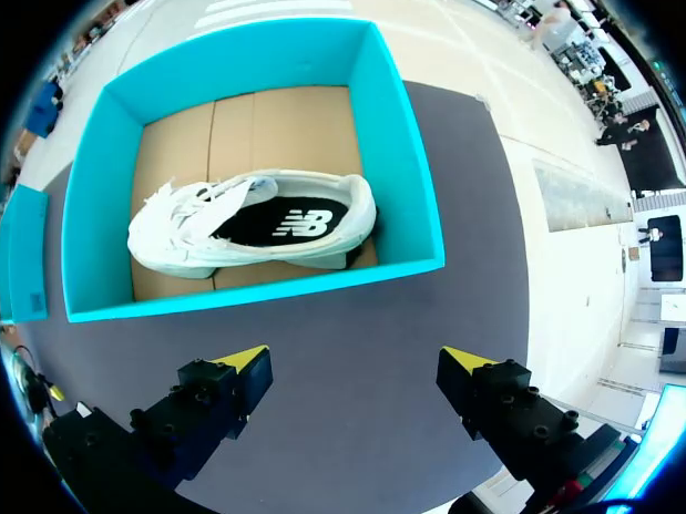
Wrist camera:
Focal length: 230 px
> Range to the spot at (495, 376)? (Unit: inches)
Maybe 2.4 in.
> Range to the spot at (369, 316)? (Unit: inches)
Maybe 11.4 in.
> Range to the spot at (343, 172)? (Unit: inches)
Maybe 11.5 in.
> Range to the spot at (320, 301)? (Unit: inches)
Maybe 11.0 in.
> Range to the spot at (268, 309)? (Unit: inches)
Maybe 10.6 in.
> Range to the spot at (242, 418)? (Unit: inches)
Maybe 2.8 in.
